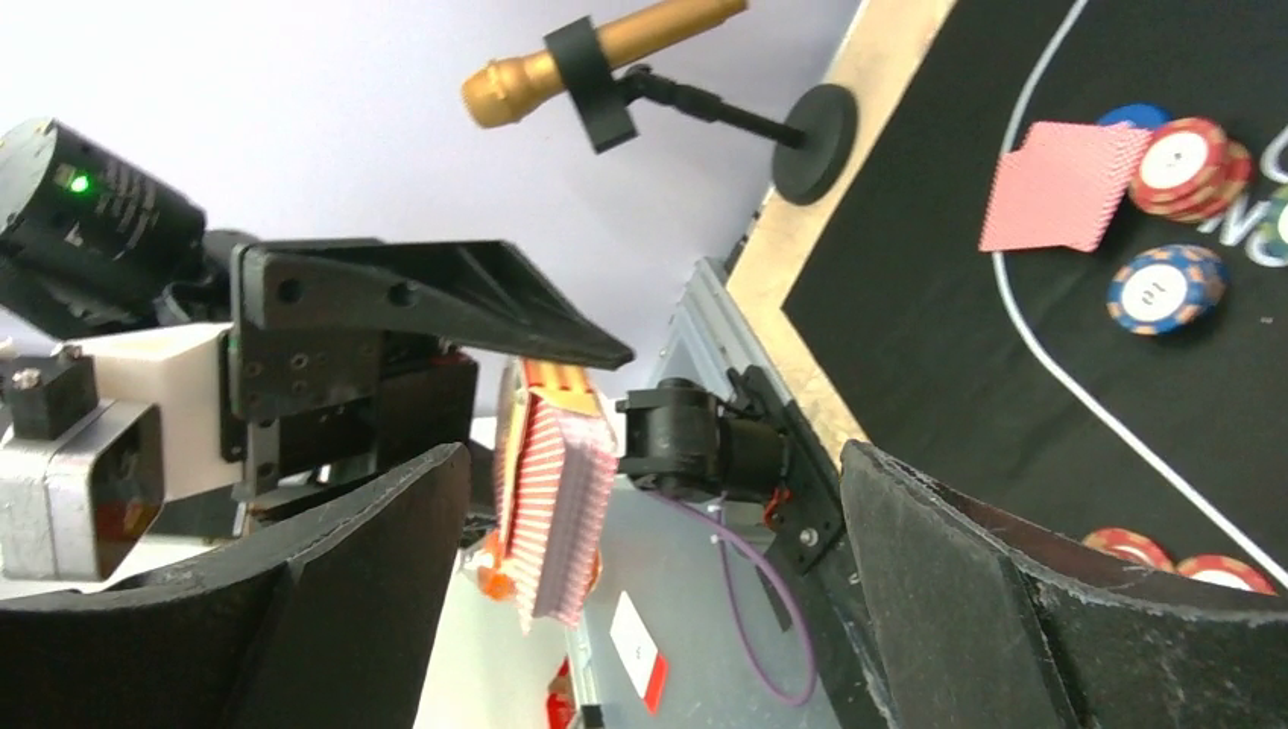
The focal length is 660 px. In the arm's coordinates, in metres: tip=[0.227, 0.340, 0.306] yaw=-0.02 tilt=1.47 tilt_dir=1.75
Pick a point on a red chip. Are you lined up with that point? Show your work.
Red chip: pixel (1237, 570)
Where the gripper would land, going straight down: right of the image
Error right in the image ≈ -0.016 m
Error up in the image ≈ 0.016 m
Image right, in the arm's axes = (cos(yaw), sin(yaw)) = (cos(-0.02), sin(-0.02)) = (1.000, -0.020)
Image up, in the arm's axes = (-sin(yaw), cos(yaw)) = (0.020, 1.000)
Move = error right × image right + error up × image up = -0.016 × (1.000, -0.020) + 0.016 × (0.020, 1.000) = (-0.016, 0.016) m
New position = tip + move = (0.227, 0.340) + (-0.016, 0.016) = (0.211, 0.356) m
Length of the move = √((-0.016)² + 0.016²) = 0.023 m
Lined up (within 0.02 m)? 0.023 ≥ 0.02, so no
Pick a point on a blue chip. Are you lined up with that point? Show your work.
Blue chip: pixel (1142, 114)
Where the gripper would land, going straight down: right of the image
Error right in the image ≈ 0.038 m (as if seen from straight overhead; perspective puts the point's pixel left of the landing spot)
Error up in the image ≈ 0.236 m
Image right, in the arm's axes = (cos(yaw), sin(yaw)) = (cos(-0.02), sin(-0.02)) = (1.000, -0.020)
Image up, in the arm's axes = (-sin(yaw), cos(yaw)) = (0.020, 1.000)
Move = error right × image right + error up × image up = 0.038 × (1.000, -0.020) + 0.236 × (0.020, 1.000) = (0.043, 0.235) m
New position = tip + move = (0.227, 0.340) + (0.043, 0.235) = (0.270, 0.575) m
Length of the move = √(0.043² + 0.235²) = 0.239 m
Lined up (within 0.02 m)? 0.239 ≥ 0.02, so no
